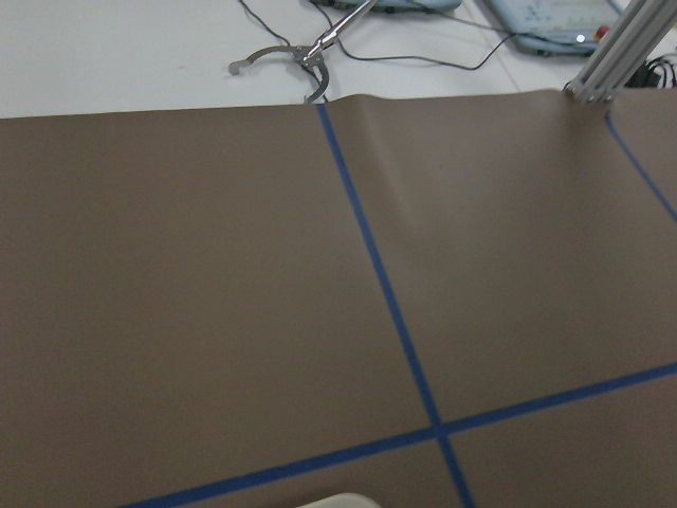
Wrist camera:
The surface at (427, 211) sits 47.7 centimeters from the camera.
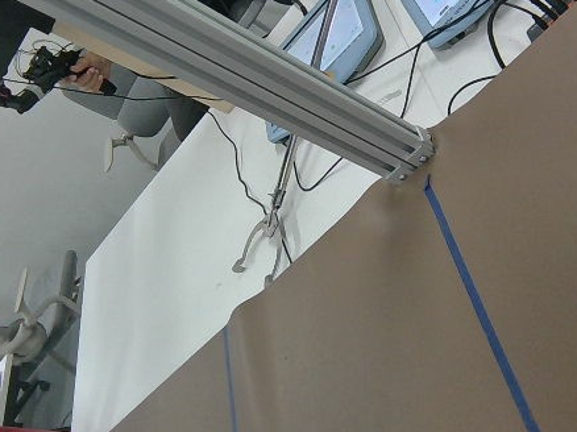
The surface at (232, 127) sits 133.3 centimeters from the camera.
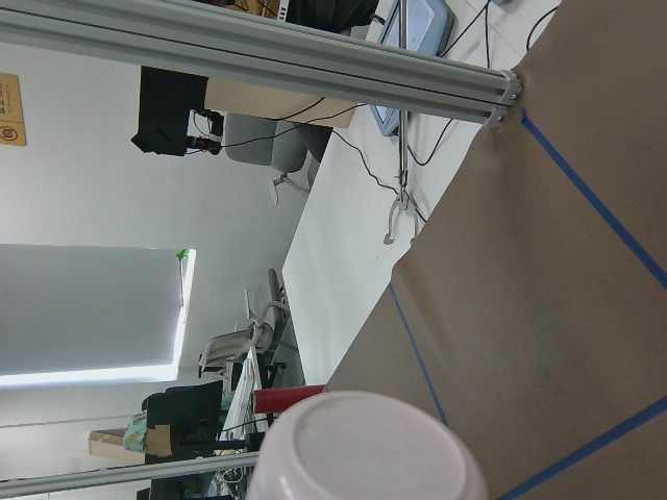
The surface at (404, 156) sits 101.0 centimeters from the camera.
